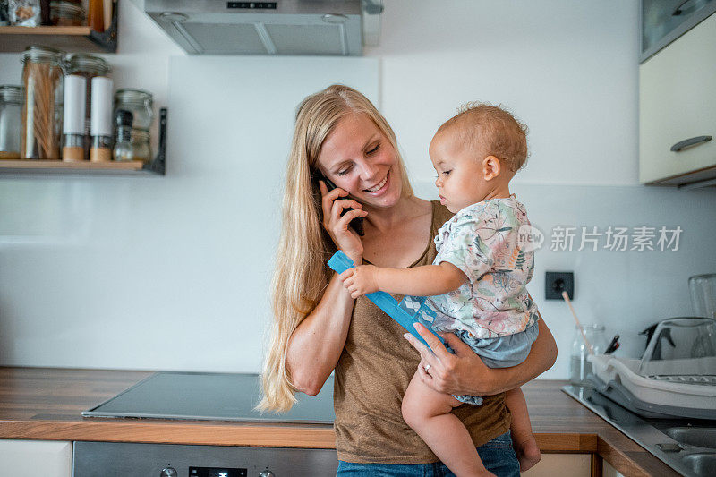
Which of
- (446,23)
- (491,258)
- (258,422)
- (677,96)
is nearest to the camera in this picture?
(491,258)

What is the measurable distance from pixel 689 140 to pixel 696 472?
0.83 meters

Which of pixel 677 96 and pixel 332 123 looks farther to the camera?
pixel 677 96

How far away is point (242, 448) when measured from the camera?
1334 mm

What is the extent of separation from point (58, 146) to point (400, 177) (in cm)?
115

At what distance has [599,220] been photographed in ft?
6.12

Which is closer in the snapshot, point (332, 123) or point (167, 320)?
point (332, 123)

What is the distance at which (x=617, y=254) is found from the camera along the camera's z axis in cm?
186

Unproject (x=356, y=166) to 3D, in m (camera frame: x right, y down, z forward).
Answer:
(0.00, -0.14, 1.13)

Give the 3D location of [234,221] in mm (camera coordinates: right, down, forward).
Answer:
(-407, -56, 1910)

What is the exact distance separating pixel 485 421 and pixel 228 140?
1257 millimetres

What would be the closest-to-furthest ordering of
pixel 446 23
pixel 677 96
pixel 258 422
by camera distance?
pixel 258 422
pixel 677 96
pixel 446 23

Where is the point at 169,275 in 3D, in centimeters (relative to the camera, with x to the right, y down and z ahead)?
(-63, 12, 192)

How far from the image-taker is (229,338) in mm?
1907

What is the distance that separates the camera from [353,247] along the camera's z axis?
3.64ft

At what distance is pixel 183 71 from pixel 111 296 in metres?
0.79

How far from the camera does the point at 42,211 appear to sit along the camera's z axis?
75.9 inches

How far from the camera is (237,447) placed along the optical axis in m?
1.33

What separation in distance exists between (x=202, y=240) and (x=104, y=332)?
45cm

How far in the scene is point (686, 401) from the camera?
1.39 meters

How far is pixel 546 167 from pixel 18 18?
1.69 m

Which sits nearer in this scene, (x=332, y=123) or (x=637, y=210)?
(x=332, y=123)

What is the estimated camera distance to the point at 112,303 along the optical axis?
1.92 metres
